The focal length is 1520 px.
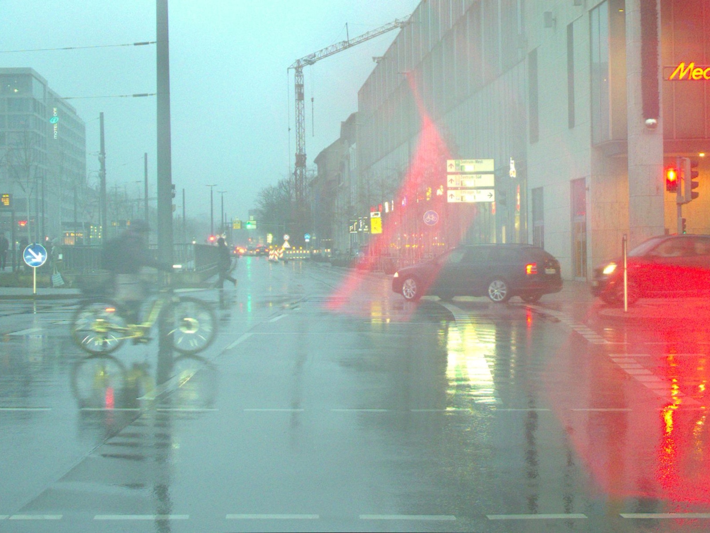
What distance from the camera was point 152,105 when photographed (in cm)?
3952

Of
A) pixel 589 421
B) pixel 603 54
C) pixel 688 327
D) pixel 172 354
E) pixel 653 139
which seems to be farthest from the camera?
pixel 589 421

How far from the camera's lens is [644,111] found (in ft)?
149

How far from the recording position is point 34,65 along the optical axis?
3887cm

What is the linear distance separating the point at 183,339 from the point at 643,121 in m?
29.4

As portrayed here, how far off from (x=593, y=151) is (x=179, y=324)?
3572cm

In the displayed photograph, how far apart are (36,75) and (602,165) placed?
811 inches

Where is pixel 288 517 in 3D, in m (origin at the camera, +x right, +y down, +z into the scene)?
(-0.36, 1.33, 8.14)

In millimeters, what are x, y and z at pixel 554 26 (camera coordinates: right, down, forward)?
(7305, -8736, 55901)

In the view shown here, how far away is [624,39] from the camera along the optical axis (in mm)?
48292

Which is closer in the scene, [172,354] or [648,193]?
[172,354]

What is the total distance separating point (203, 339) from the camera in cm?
1879

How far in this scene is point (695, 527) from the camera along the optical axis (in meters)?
8.11

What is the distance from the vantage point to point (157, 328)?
18.7m

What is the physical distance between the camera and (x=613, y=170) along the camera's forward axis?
50.9 metres

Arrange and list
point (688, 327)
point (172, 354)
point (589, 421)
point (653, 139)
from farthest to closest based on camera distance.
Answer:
point (589, 421)
point (653, 139)
point (688, 327)
point (172, 354)

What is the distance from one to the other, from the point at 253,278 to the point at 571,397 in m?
14.7

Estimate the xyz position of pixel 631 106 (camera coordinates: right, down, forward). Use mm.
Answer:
(8785, -5056, 48455)

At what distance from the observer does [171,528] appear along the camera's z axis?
314 inches

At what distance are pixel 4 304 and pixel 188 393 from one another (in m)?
21.5

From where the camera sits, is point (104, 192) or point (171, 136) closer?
point (104, 192)

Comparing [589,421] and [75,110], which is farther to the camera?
[589,421]

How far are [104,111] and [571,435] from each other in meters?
24.4
